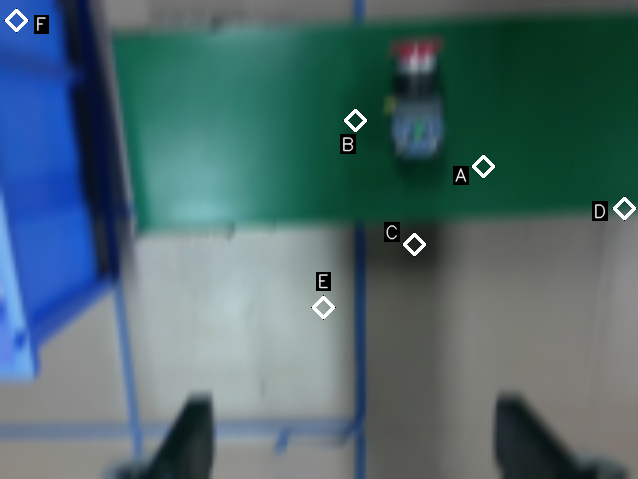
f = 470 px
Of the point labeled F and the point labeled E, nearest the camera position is the point labeled F.
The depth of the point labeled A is 37.5 cm.
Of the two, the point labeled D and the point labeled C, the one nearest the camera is the point labeled D.
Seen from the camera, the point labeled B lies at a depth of 36.8 cm.
